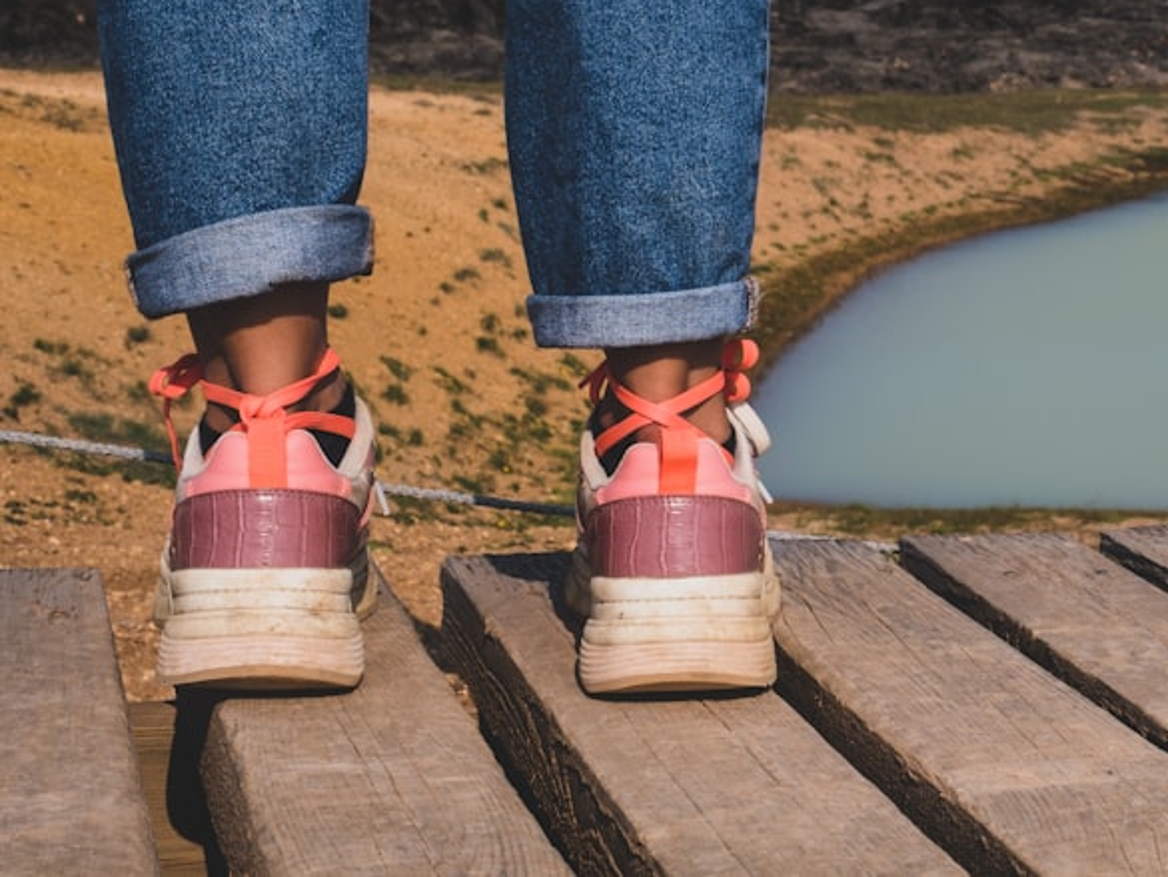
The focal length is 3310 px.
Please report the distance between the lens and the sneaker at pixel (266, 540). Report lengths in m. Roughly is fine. From where the picture was taken, the sneaker at pixel (266, 540) is about 1.3 m away.
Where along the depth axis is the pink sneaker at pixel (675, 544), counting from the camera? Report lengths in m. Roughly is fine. The z-distance from the camera to the pink sneaker at pixel (675, 544) is 1.4 m.
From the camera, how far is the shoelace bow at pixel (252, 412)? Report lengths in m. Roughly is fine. The shoelace bow at pixel (252, 412) has a depth from the camera of 1.3 m.
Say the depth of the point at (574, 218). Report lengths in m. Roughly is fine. From the viewpoint of this photo, the point at (574, 218) is 1.4 m away.
